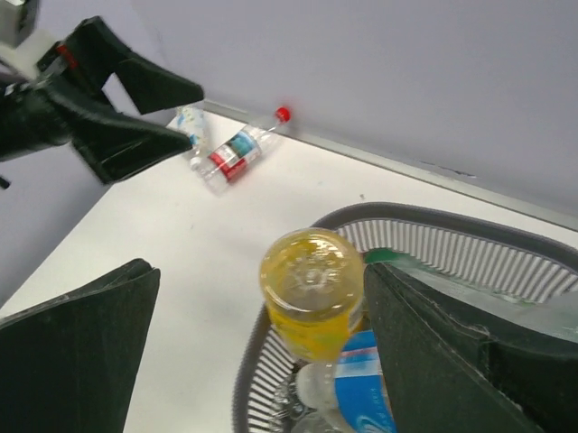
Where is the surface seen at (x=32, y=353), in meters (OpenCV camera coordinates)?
(-0.046, 0.025, 0.067)

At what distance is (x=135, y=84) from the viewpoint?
0.374 m

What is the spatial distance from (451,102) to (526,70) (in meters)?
0.110

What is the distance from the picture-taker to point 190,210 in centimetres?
78.4

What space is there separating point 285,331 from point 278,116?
62.4 centimetres

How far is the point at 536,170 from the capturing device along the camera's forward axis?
591mm

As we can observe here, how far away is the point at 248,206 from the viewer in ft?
2.475

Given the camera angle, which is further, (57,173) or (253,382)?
(57,173)

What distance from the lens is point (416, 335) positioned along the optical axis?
0.329ft

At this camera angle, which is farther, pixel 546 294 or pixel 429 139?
pixel 429 139

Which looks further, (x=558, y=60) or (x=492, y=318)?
(x=558, y=60)

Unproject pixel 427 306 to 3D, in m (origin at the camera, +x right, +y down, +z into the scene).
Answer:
(0.033, 0.022, 0.096)

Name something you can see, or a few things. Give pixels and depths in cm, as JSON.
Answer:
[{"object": "bin", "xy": [464, 222], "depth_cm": 31.6}, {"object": "counter", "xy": [158, 234], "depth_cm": 76.9}, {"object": "red-capped bottle", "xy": [241, 152], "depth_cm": 76.7}, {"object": "blue-label bottle", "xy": [362, 382], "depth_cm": 20.7}]

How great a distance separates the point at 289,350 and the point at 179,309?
0.434 metres

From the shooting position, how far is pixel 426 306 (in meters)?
0.096

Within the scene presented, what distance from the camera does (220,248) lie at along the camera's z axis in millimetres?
716

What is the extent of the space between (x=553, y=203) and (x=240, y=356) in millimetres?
536

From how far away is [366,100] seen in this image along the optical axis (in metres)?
0.670
